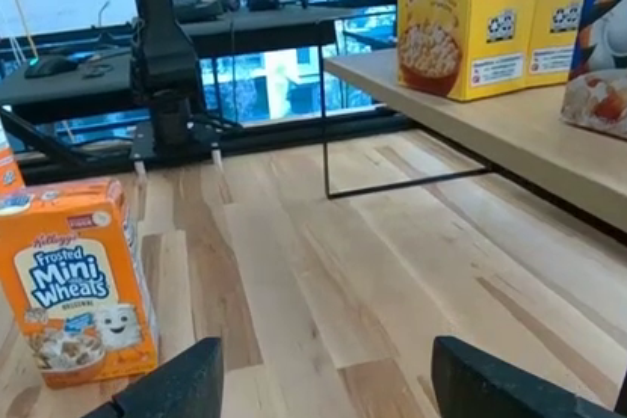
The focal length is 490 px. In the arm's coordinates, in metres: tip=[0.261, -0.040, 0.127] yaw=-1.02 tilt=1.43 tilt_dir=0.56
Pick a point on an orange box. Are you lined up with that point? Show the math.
Orange box: at (74, 279)
Going straight down, the gripper lands: below the image
Gap right in the image ≈ -0.141 m
Gap up in the image ≈ 0.160 m
Image right, in the arm's axes = (cos(yaw), sin(yaw)) = (cos(-1.02), sin(-1.02)) = (0.523, -0.852)
Image up, in the arm's axes = (-sin(yaw), cos(yaw)) = (0.852, 0.523)
Move = gap right × image right + gap up × image up = -0.141 × (0.523, -0.852) + 0.160 × (0.852, 0.523) = (0.063, 0.204) m
New position = tip + move = (0.261, -0.040) + (0.063, 0.204) = (0.324, 0.164) m
Distance to move = √(0.063² + 0.204²) = 0.214 m
Lined up (within 0.02 m)? 0.214 ≥ 0.02, so no
